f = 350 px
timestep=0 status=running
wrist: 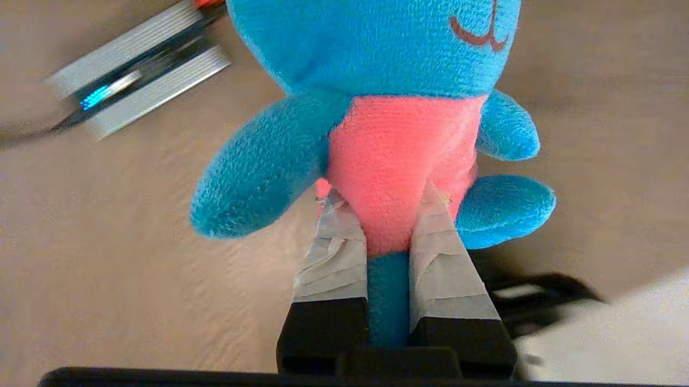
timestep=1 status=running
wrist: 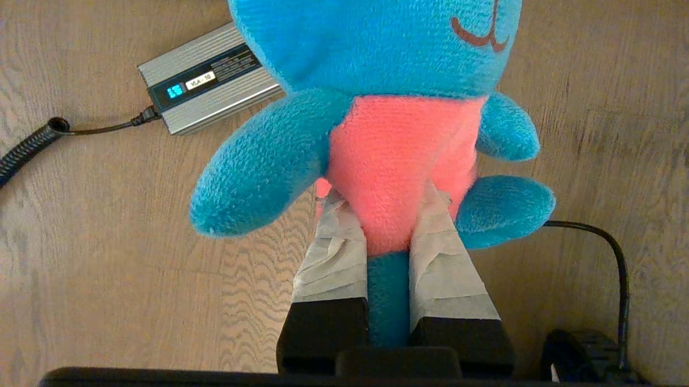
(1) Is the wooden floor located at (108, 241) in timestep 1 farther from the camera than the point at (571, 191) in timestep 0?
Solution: no
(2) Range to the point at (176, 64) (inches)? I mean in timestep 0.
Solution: 19.8
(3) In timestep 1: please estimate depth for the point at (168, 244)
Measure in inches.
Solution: 21.8
